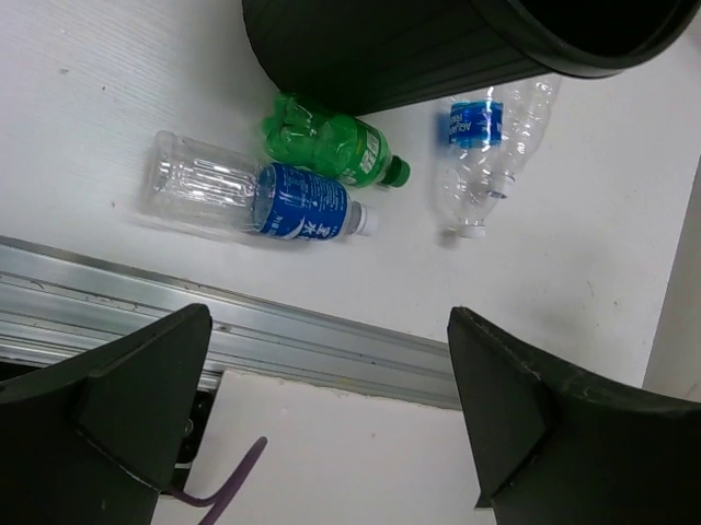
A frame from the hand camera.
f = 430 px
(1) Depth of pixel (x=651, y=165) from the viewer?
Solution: ~71cm.
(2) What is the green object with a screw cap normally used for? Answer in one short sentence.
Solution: It is normally used for holding a drink.
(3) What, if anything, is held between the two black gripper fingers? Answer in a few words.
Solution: Nothing
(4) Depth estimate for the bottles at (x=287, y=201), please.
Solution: ~36cm.
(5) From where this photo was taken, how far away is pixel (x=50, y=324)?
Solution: ~34cm.
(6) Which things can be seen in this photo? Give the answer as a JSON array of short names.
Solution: ["plastic bottles", "black cylindrical container", "metal rail", "white surface", "purple cable", "black gripper fingers"]
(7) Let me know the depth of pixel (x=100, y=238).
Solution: ~35cm.
